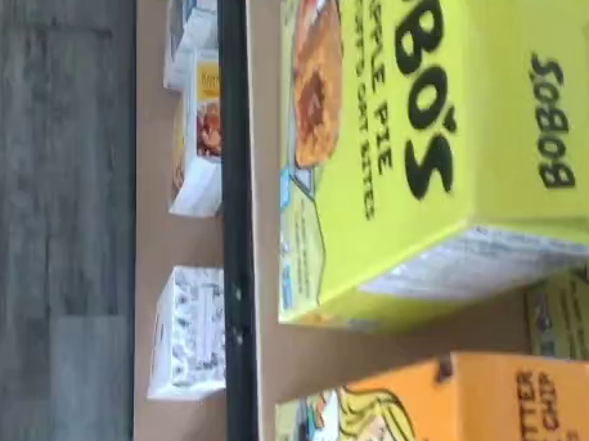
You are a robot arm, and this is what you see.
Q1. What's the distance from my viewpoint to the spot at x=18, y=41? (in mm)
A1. 1102 mm

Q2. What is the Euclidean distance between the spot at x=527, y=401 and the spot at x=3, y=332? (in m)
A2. 0.906 m

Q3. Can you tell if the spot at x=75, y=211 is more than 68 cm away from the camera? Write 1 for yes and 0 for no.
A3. 1

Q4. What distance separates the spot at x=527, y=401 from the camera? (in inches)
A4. 6.9 in

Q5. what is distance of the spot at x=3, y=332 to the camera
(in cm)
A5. 97.3 cm

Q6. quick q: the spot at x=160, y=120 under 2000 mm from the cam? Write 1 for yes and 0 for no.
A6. 1

